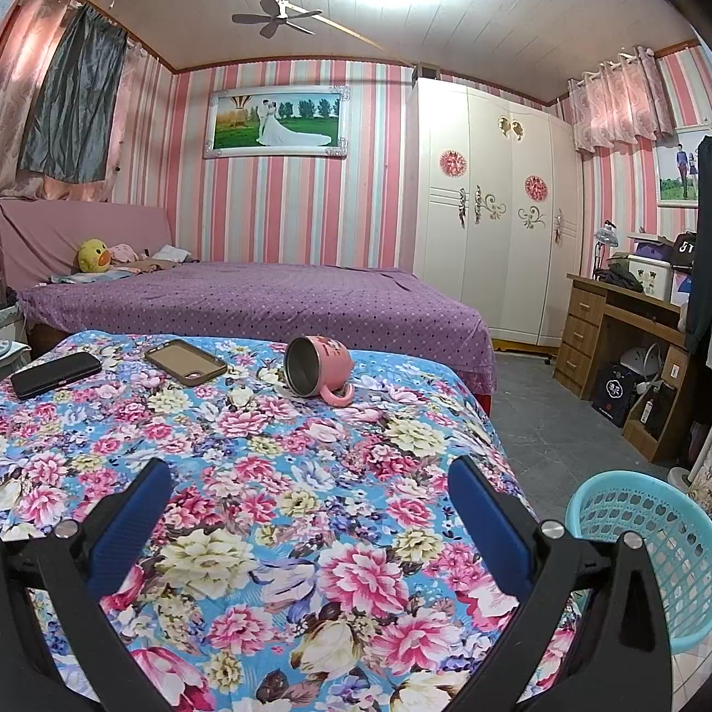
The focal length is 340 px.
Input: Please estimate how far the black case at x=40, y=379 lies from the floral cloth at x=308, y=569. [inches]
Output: About 18.1 inches.
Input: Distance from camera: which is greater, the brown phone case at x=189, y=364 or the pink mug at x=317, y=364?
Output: The brown phone case.
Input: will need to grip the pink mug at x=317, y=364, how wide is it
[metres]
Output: About 0.091 metres.
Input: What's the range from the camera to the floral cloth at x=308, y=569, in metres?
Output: About 0.191 metres.
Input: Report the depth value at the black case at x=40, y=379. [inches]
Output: About 15.3 inches.
